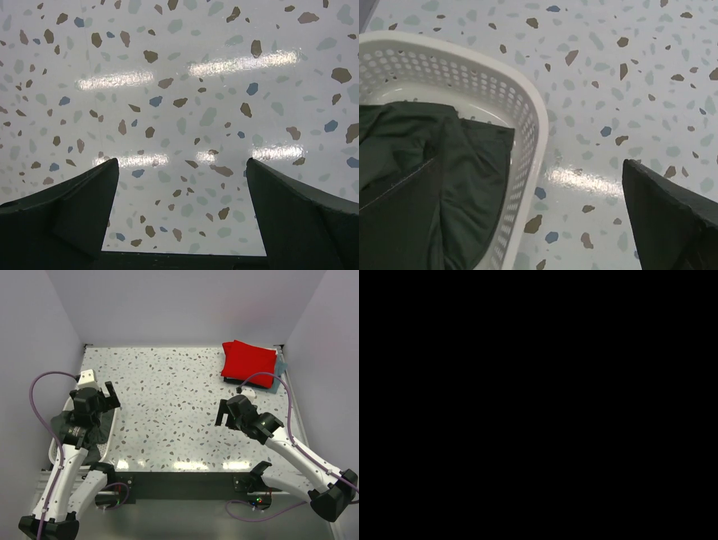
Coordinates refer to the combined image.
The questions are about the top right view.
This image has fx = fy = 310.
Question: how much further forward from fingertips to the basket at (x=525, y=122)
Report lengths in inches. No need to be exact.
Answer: 6 in

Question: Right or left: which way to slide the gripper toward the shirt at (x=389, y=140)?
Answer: left

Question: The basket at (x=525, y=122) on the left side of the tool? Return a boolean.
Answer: true

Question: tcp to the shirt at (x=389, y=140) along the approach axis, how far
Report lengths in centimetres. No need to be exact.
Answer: 13 cm

